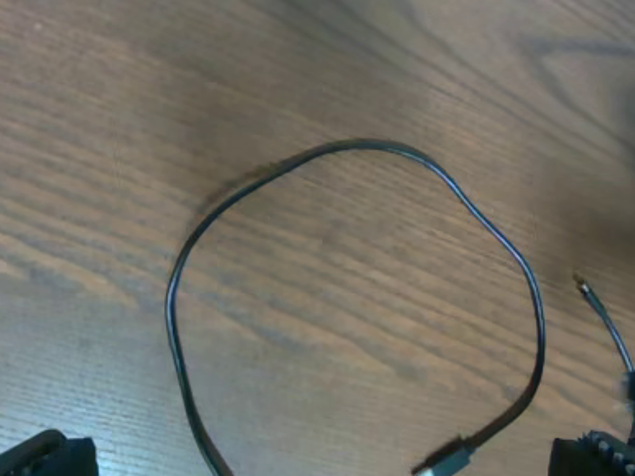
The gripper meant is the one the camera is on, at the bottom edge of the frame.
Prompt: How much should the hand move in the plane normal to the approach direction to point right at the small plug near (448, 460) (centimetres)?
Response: It's 8.0 cm right and 18.9 cm down.

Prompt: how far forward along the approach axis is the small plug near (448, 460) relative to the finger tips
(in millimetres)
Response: Something like 188 mm.

